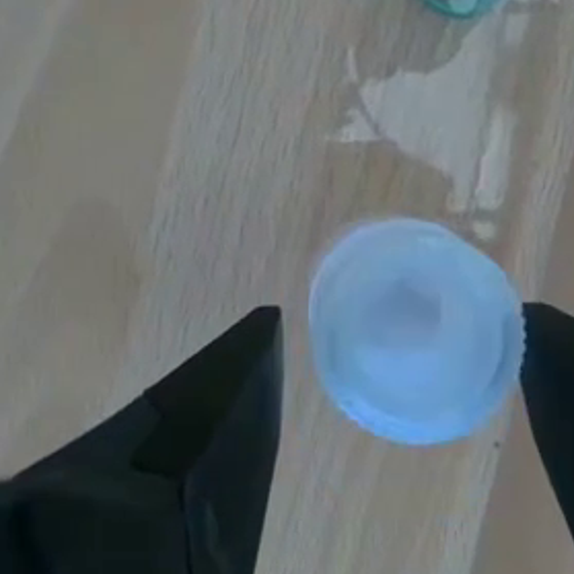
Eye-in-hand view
Q1. What would you say the width of the bottle at 416,311 is?
A1. about 3.2 centimetres

Q2. Distance of the bottle at 416,311 from the lens?
A2. about 9.8 centimetres

